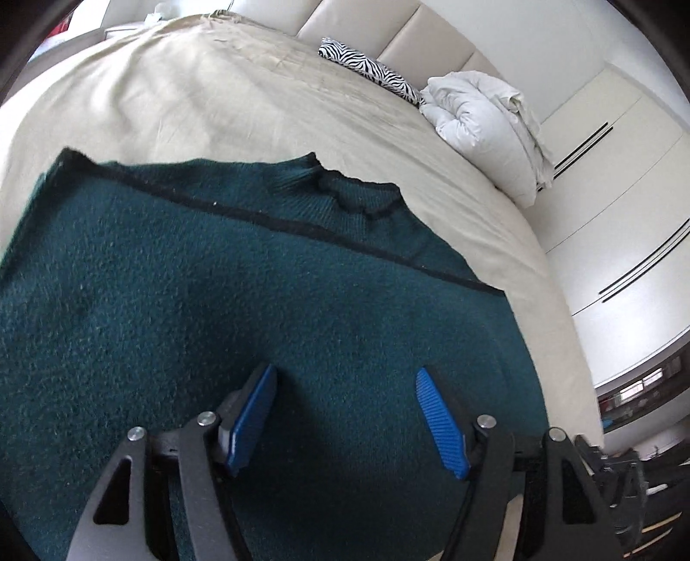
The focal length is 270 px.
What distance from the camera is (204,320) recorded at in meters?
0.104

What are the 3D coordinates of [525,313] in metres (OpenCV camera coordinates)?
(0.331, 0.027, 0.405)

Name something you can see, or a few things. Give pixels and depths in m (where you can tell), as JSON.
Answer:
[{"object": "padded headboard", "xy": [388, 30]}, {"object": "beige bed", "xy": [194, 95], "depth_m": 0.198}, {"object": "dark teal knitted sweater", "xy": [258, 281], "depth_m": 0.128}, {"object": "bundled white duvet", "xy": [482, 116], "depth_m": 0.724}, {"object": "zebra-print pillow", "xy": [370, 71], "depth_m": 0.904}]

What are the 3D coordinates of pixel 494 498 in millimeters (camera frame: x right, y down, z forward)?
(34, 46, 40)

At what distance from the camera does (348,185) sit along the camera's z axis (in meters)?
0.216

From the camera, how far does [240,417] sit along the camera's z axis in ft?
0.235

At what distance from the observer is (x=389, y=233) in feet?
0.716

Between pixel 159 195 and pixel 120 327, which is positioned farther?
pixel 159 195

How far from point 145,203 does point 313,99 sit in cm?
40.5

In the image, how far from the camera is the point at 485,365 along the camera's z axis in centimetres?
19.8

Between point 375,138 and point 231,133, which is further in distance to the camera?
point 375,138

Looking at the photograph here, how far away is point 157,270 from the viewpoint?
100 millimetres

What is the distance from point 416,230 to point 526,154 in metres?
1.094

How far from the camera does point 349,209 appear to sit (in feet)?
0.670

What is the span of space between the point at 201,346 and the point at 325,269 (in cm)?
8.5

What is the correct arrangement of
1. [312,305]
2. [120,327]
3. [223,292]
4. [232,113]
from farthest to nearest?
1. [232,113]
2. [312,305]
3. [223,292]
4. [120,327]

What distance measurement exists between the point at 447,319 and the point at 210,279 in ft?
0.555

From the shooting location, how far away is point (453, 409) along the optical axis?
0.078 meters
